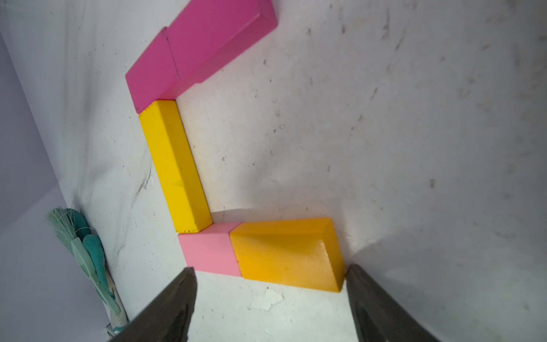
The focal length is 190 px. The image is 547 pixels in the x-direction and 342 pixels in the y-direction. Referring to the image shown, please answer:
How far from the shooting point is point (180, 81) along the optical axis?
0.117m

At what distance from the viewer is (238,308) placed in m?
0.159

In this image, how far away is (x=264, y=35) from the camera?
0.310ft

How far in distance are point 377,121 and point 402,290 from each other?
7.3 centimetres

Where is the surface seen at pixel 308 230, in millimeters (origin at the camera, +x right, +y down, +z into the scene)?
(18, 29, 93)

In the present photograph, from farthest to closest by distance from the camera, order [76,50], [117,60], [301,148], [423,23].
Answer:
1. [76,50]
2. [117,60]
3. [301,148]
4. [423,23]

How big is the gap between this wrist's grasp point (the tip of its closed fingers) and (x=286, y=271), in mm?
11

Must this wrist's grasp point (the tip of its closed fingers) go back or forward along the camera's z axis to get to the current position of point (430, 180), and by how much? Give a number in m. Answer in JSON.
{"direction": "back", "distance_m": 0.021}

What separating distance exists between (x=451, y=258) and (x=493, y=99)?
0.056 metres

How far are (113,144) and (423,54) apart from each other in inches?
10.90

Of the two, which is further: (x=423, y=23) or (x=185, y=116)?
(x=185, y=116)

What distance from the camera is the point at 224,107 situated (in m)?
0.120

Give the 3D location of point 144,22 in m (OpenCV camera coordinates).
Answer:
(-0.094, -0.100, 0.143)

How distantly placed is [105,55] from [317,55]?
0.693ft

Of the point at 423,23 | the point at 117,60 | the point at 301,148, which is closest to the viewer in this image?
the point at 423,23

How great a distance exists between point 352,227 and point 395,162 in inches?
1.36

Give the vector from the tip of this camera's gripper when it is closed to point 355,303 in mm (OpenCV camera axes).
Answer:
(38, 7, -8)

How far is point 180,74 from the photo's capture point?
11.3cm

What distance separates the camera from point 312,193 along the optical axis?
0.101m

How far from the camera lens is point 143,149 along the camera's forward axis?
0.185 m

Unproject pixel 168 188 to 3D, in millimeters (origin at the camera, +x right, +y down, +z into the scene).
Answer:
(-79, 15, 148)

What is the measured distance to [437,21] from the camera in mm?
63

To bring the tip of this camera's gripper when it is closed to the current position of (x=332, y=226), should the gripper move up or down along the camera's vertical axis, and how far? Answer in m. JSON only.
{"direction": "up", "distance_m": 0.023}

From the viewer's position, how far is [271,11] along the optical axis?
0.289 feet

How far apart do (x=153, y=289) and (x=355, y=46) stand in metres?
0.321

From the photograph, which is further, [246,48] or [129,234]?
[129,234]

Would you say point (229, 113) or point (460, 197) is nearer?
point (460, 197)
